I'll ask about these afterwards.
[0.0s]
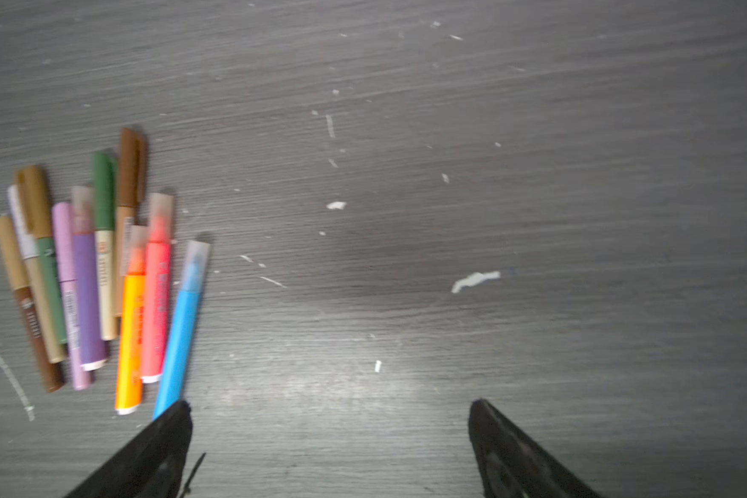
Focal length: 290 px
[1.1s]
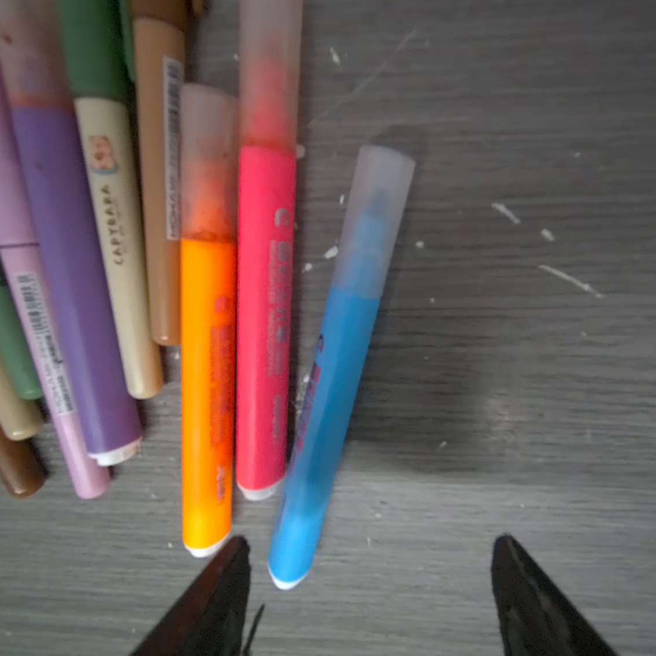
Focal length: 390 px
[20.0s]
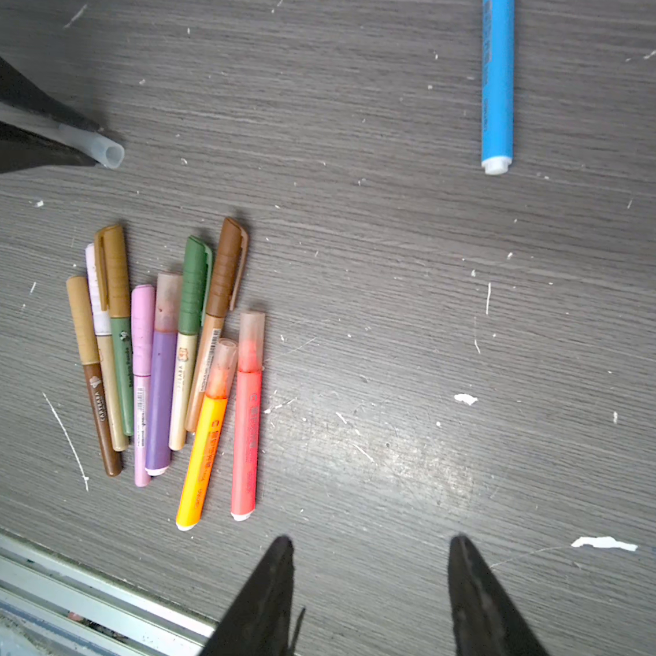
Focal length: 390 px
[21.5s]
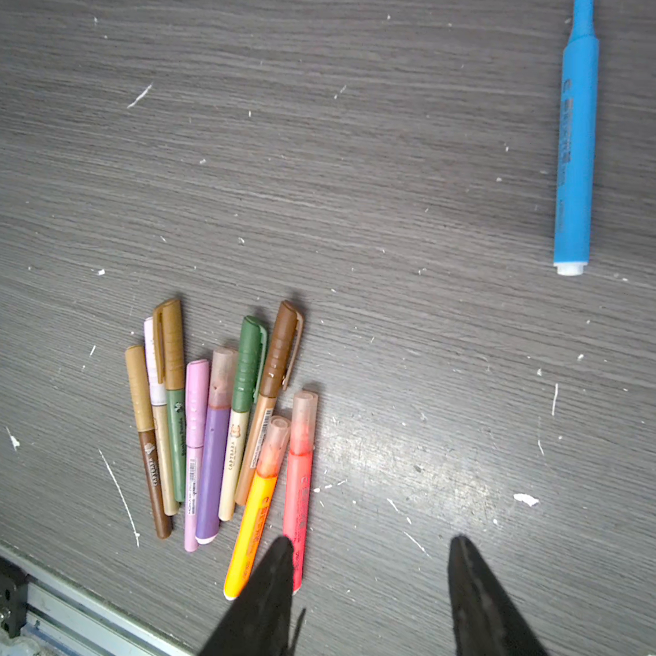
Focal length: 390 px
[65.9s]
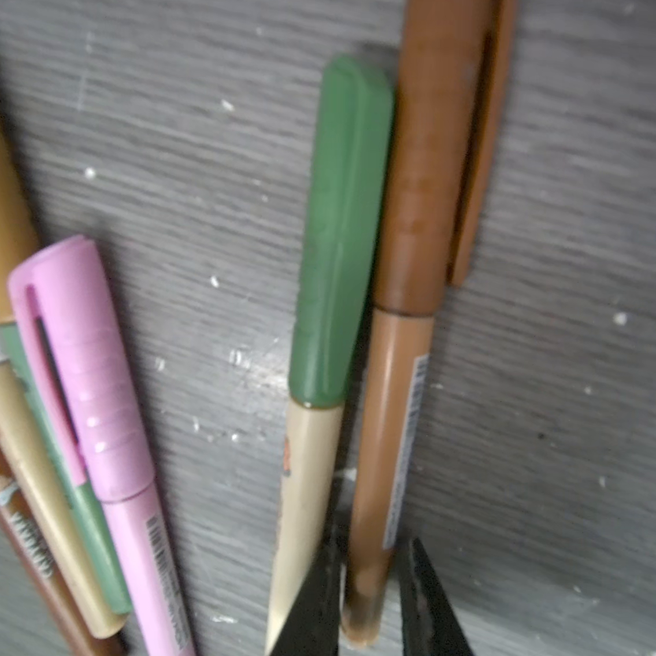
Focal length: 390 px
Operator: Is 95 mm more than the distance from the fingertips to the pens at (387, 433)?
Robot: Yes.
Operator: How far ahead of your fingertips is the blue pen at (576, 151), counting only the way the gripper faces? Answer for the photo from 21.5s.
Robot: 136 mm.
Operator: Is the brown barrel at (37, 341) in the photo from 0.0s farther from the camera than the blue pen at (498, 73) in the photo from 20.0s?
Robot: Yes.
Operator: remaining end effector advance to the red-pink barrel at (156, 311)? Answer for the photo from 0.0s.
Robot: 108 mm.
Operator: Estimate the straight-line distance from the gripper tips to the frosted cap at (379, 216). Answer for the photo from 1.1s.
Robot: 80 mm.
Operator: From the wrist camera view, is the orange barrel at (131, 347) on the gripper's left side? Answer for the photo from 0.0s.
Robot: Yes.
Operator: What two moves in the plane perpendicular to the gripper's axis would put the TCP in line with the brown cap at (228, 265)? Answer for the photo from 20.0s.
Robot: Left by 98 mm; up by 14 mm.
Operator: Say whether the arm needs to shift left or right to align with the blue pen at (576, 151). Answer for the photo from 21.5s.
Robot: Right.
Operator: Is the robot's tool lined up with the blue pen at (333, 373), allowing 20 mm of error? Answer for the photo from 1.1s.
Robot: No.
